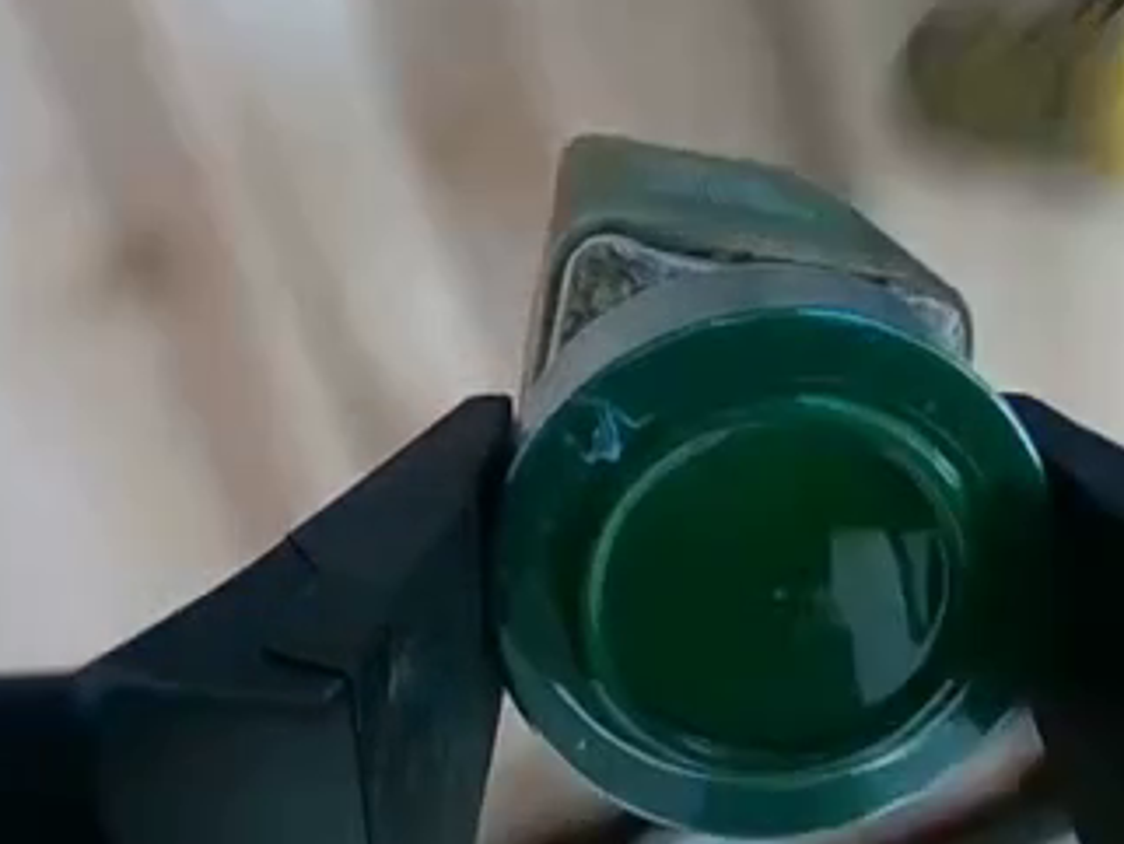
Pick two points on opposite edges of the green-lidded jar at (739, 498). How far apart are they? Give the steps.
True size ~ 4.1 cm
Opposite edges: (516, 460), (1044, 551)
Apparent size = sqrt((1044 - 516)**2 + (551 - 460)**2) = 536 px
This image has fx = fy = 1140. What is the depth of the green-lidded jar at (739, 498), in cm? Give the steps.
Depth = focal length * true size / apparent size = 1140 * 4.1 / 536 = 8.7 cm
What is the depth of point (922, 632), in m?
0.087
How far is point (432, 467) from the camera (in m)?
0.088
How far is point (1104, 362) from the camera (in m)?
0.346
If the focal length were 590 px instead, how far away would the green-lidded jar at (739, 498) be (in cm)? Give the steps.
Depth = focal length * true size / apparent size = 590 * 4.1 / 536 = 4.5 cm
